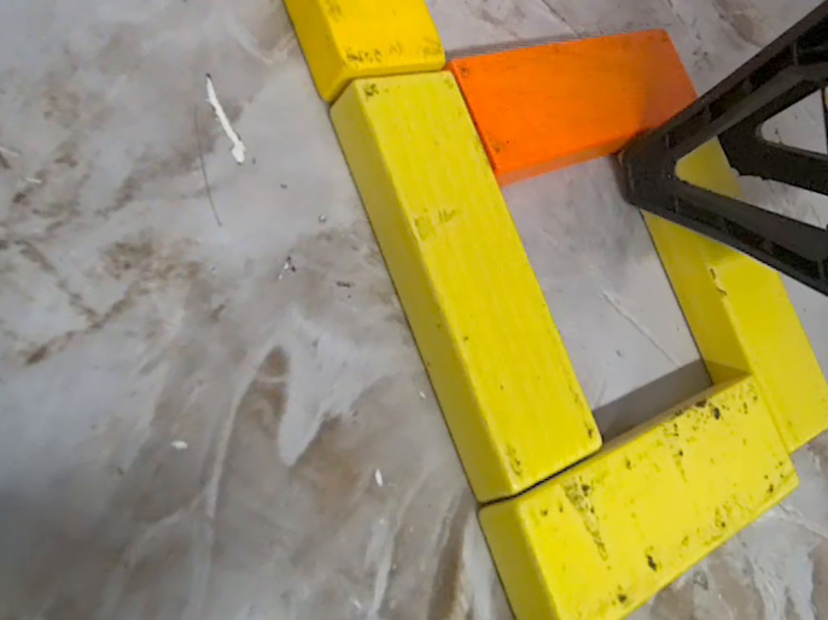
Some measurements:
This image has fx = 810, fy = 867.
The real-world width of the yellow-green block at pixel (488,339) is close to 30 millimetres.
The longest measurement of the yellow-green block at pixel (488,339) is around 87 millimetres.
The z-distance from the camera to the yellow-green block at pixel (488,339) is 172 millimetres.
